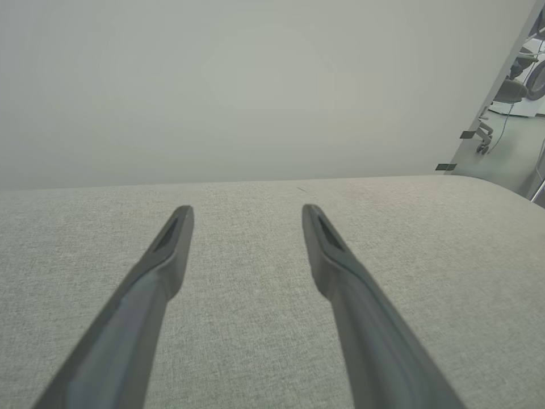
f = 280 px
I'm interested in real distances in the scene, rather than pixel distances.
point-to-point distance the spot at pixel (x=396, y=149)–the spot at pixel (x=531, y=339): 21.2 inches
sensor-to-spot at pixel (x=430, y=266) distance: 11.5 inches
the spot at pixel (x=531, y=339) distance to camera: 9.5 inches
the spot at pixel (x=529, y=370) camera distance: 8.6 inches
